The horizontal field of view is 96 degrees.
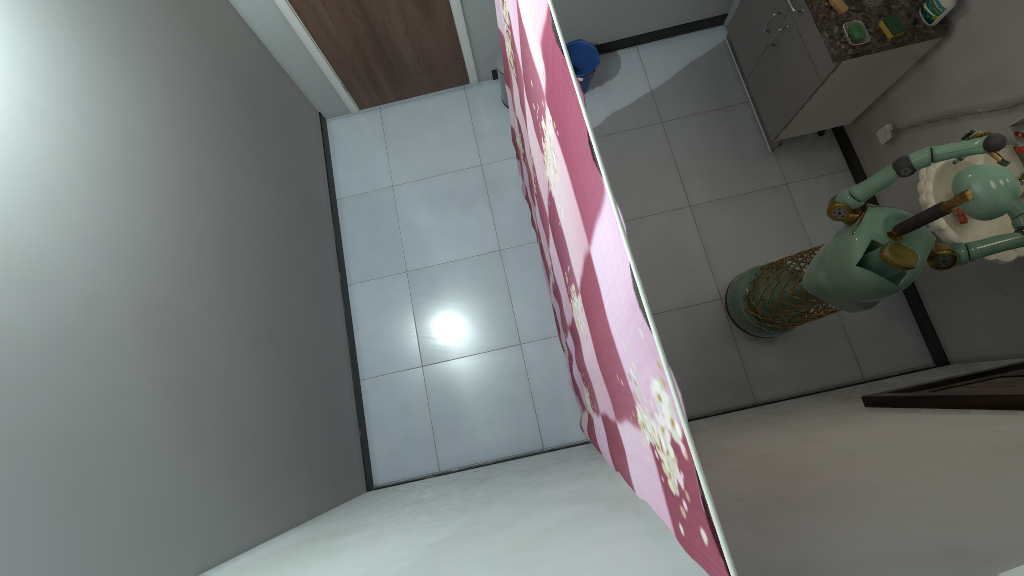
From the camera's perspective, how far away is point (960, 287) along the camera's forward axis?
91.15 inches

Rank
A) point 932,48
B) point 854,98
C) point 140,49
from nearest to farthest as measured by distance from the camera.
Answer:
point 140,49, point 932,48, point 854,98

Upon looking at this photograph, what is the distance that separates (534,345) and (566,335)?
76.4 centimetres

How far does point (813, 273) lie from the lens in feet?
5.991

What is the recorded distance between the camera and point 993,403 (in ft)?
3.935

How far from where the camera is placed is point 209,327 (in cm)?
161.9

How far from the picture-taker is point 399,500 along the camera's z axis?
1.955 metres

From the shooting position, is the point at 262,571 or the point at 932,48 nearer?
the point at 262,571

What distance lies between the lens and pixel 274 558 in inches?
52.75

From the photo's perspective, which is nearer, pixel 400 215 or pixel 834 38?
pixel 834 38

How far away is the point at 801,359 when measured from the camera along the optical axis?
262.4 centimetres

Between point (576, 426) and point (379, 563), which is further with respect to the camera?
point (576, 426)

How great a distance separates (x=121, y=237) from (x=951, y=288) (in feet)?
11.494

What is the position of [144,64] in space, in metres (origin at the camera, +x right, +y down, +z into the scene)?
(-1.255, -0.763, 1.595)

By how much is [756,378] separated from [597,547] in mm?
2172

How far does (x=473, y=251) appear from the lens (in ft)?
9.621

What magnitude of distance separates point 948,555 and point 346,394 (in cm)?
251.2

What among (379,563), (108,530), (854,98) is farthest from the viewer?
(854,98)

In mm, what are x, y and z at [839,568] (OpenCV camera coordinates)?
(392, 335, 558)

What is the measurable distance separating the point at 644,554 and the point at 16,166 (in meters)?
1.582

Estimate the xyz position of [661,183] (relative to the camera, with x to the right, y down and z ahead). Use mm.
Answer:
(940, -657, 2936)

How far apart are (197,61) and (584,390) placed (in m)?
2.043

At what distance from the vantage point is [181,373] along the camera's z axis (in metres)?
1.448
